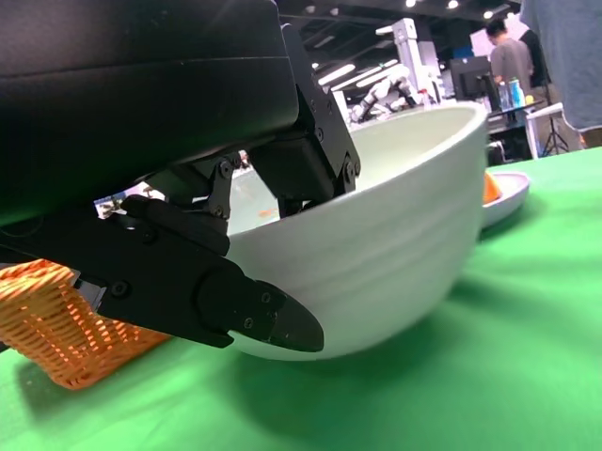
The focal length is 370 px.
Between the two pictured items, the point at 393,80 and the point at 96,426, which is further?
the point at 393,80

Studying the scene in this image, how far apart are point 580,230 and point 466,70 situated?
10.184 feet

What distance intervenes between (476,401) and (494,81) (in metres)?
3.346

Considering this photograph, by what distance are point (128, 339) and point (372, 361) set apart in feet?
0.607

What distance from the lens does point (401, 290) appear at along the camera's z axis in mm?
142

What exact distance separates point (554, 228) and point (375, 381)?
21.3 cm

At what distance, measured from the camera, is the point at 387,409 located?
0.152 metres

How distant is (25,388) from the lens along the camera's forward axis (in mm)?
278

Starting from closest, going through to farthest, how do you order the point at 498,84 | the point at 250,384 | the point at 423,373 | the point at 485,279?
the point at 423,373
the point at 250,384
the point at 485,279
the point at 498,84

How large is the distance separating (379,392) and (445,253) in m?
0.069

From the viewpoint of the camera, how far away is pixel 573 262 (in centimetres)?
22.7

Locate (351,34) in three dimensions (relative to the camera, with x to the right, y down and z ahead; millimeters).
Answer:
(544, -2399, 4573)

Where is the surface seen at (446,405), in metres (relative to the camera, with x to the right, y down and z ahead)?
(0.055, 0.070, 0.144)

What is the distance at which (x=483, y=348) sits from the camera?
0.562 ft

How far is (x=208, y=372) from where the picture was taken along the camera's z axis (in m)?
0.225

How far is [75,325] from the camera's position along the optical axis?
23.9 cm

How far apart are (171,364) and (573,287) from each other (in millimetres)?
250

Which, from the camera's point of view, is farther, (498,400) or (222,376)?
(222,376)

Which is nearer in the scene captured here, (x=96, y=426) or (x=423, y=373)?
(x=423, y=373)

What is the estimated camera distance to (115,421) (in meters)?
0.201

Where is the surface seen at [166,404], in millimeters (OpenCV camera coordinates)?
(-78, 99, 203)

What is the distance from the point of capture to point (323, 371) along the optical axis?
192mm

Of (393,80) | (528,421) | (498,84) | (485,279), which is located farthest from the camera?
(498,84)
